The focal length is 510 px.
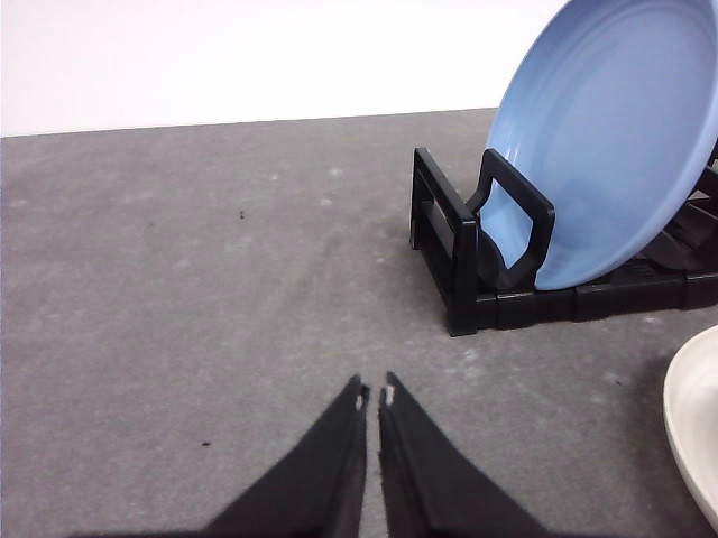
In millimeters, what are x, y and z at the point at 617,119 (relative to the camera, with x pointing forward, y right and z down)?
(313, 149, -91)

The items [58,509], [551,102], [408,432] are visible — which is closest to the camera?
[408,432]

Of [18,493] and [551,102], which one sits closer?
[18,493]

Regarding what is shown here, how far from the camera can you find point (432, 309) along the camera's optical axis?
1.110ft

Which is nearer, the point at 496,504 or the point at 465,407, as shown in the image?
the point at 496,504

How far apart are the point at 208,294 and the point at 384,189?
0.217 meters

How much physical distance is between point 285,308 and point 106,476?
14.1cm

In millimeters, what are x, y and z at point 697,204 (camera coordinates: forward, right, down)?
(353, 223, -44)

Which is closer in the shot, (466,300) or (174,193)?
(466,300)

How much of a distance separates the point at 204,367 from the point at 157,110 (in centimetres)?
48.8

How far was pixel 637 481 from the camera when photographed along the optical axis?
0.231m

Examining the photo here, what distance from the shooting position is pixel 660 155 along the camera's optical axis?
0.271 m

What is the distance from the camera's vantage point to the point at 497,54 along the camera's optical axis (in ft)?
2.274

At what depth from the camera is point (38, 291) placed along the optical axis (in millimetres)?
361

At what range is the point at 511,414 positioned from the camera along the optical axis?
0.264 meters

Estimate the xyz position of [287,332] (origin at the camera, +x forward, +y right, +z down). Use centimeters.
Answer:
(32.0, -5.4, 4.0)

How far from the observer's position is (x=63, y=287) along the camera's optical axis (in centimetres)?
36.4

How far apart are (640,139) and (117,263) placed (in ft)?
1.205

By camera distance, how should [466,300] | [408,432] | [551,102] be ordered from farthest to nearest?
[551,102], [466,300], [408,432]

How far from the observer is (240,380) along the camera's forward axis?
28.5 cm

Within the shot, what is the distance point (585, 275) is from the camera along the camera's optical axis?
28.1cm

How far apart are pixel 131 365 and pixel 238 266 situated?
113mm

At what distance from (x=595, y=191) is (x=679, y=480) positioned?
16.9 cm
